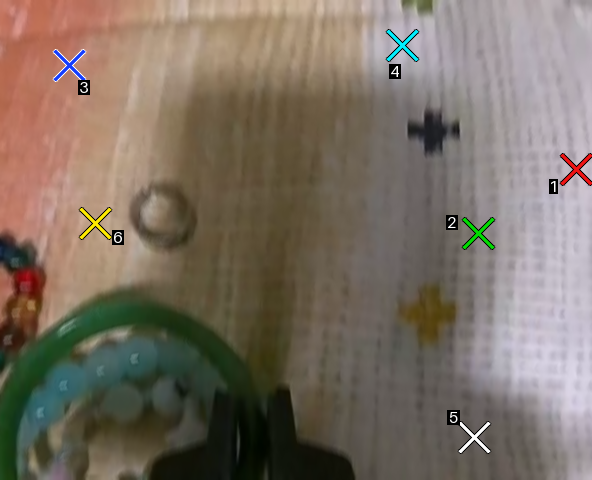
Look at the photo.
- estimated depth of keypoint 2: 5.8 inches
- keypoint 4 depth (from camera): 7.0 inches
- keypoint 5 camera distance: 5.0 inches
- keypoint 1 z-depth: 5.9 inches
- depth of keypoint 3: 7.5 inches
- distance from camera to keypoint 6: 6.4 inches
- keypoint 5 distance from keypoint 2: 2.2 inches
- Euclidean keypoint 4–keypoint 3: 4.8 inches
